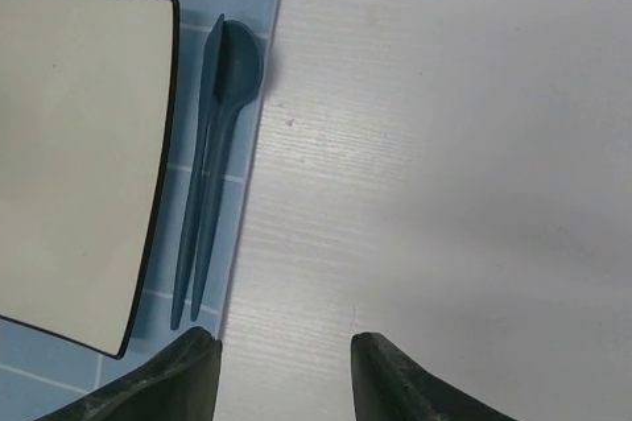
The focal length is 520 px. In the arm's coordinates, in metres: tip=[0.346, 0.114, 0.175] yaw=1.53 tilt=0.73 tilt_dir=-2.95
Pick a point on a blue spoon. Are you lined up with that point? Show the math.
Blue spoon: at (214, 40)
Spot straight below the gripper: (343, 262)
Gap right in the picture: about -0.073 m
Gap up in the picture: about 0.124 m
Picture right, in the arm's axes = (cos(yaw), sin(yaw)) = (cos(1.53), sin(1.53)) = (0.041, 0.999)
Picture up, in the arm's axes = (-sin(yaw), cos(yaw)) = (-0.999, 0.041)
Move = gap right * picture right + gap up * picture up = -0.073 * (0.041, 0.999) + 0.124 * (-0.999, 0.041) = (-0.127, -0.068) m
Target = tip + move = (0.346, 0.114) + (-0.127, -0.068) = (0.219, 0.046) m
Distance to move = sqrt((-0.127)^2 + (-0.068)^2) = 0.144 m
Lined up (within 0.02 m)? 0.144 >= 0.02, so no
